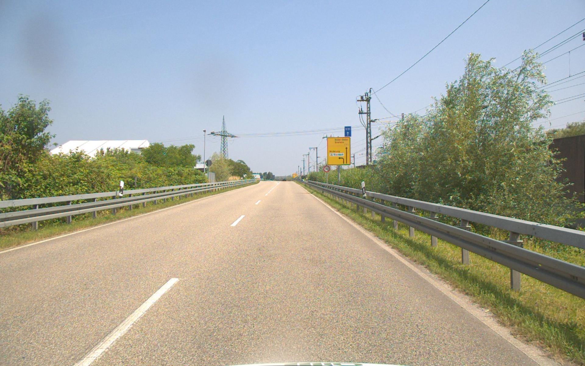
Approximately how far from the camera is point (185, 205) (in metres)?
23.8

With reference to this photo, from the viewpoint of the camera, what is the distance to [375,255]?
9.39 m

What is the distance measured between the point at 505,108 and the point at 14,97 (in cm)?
1456

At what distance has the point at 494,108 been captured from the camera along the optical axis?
15.4 metres

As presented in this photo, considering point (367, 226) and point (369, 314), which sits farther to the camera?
point (367, 226)

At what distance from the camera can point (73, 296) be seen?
622 cm

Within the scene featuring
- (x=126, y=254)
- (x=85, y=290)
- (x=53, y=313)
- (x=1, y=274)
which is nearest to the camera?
(x=53, y=313)

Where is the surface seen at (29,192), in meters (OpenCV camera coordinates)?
(-8.07, 0.35, 14.82)

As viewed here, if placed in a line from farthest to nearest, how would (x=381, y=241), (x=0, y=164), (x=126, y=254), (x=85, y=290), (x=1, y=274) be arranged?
(x=0, y=164), (x=381, y=241), (x=126, y=254), (x=1, y=274), (x=85, y=290)

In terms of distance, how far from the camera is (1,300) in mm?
5936

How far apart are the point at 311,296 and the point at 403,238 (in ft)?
16.8

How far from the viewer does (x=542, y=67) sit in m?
14.9

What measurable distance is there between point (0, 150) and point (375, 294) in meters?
12.2

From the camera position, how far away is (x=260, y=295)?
20.6 ft

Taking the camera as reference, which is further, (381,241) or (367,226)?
(367,226)

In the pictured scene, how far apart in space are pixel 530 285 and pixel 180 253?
6088mm

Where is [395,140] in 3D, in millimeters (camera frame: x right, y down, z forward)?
(4258, -1640, 21398)

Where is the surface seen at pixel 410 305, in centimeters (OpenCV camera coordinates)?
(135, 142, 583)

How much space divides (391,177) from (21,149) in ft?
47.4

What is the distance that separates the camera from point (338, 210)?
20828 millimetres

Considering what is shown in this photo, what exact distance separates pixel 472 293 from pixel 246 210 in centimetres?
1476

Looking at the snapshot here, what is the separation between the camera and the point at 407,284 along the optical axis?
6.89 meters

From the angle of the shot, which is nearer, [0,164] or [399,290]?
[399,290]
